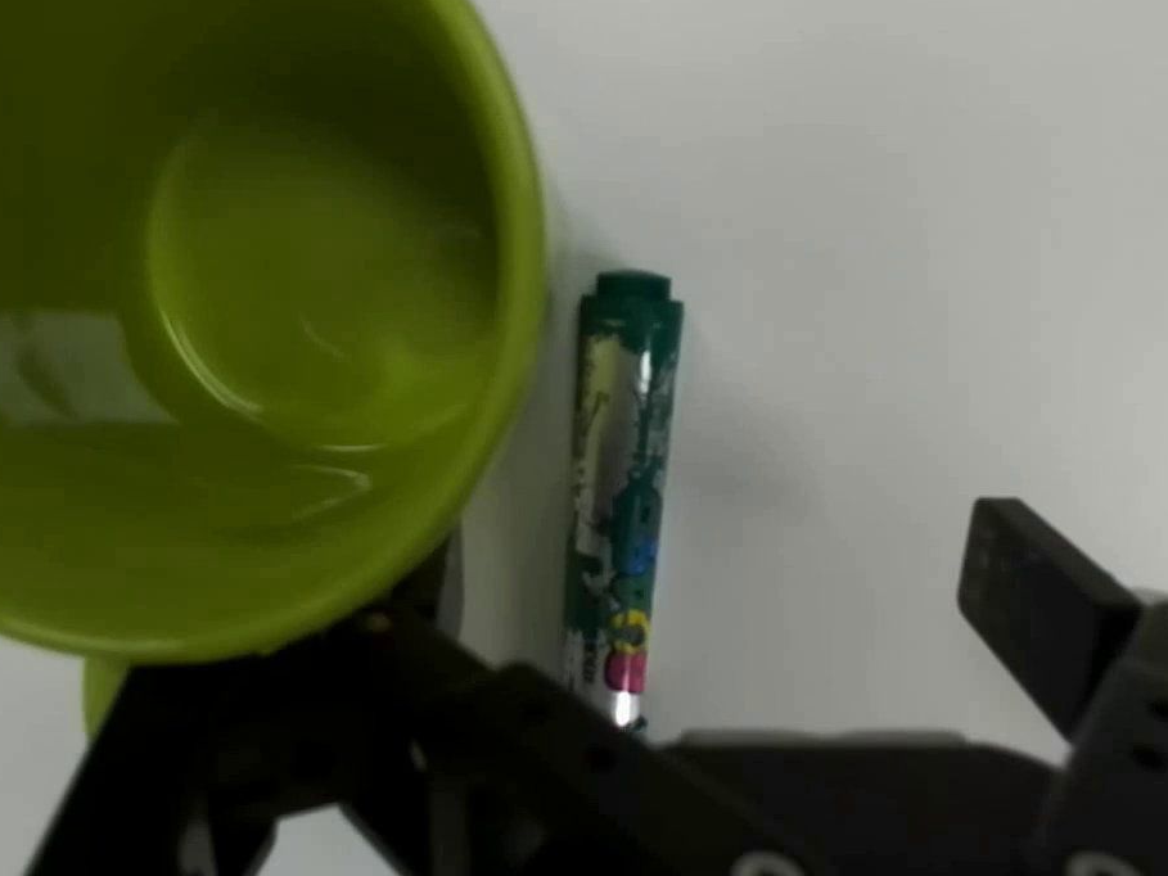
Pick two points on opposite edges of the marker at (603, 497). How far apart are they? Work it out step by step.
True size: about 1.7 cm
Opposite edges: (572, 494), (662, 503)
Size in pixels = sqrt((662 - 572)^2 + (503 - 494)^2) = 90 px
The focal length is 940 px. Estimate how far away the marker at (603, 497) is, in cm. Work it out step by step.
Distance = focal length * true size / size in pixels = 940 * 1.7 / 90 = 17.8 cm
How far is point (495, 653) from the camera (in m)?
0.200
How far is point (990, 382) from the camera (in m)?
0.187
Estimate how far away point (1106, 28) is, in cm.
17.7
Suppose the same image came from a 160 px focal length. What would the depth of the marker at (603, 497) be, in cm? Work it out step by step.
Distance = focal length * true size / size in pixels = 160 * 1.7 / 90 = 3.0 cm
